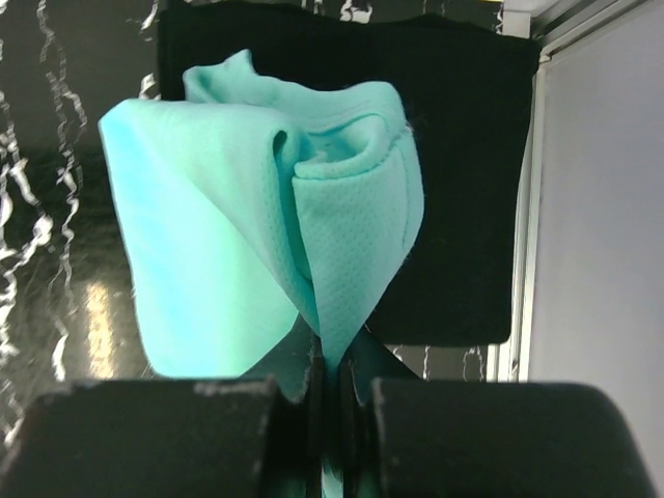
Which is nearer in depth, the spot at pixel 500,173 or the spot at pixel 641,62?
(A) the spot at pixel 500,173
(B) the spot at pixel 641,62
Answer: B
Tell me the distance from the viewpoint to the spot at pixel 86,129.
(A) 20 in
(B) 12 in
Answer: B
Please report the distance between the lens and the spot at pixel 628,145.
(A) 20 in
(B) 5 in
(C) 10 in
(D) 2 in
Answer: C
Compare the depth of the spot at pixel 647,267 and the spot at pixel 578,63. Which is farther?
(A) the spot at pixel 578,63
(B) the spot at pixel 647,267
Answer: A
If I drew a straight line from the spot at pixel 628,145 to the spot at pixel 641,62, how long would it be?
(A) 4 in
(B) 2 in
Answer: B
